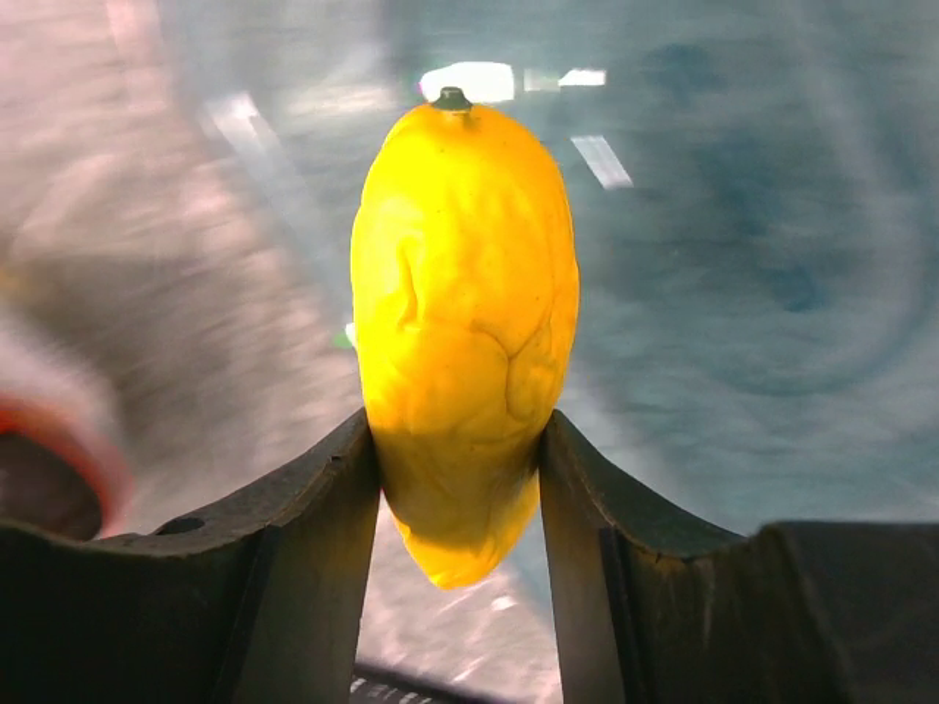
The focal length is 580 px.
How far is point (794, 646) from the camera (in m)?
0.034
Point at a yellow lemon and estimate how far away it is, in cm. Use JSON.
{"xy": [467, 279], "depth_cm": 9.7}
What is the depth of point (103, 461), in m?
0.270
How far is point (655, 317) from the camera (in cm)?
23.7
